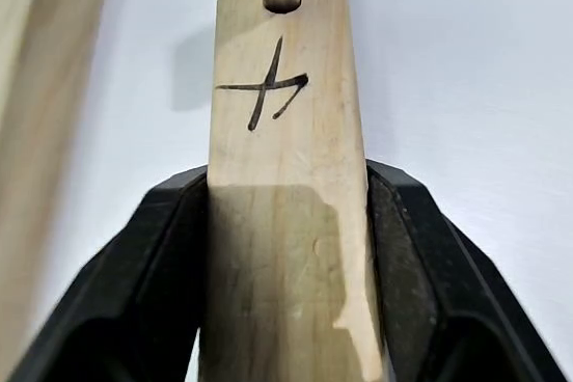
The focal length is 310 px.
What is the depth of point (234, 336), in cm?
7.4
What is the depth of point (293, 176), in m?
0.084
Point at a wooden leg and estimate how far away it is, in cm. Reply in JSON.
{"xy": [292, 320], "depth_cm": 7.3}
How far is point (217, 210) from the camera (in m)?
0.084
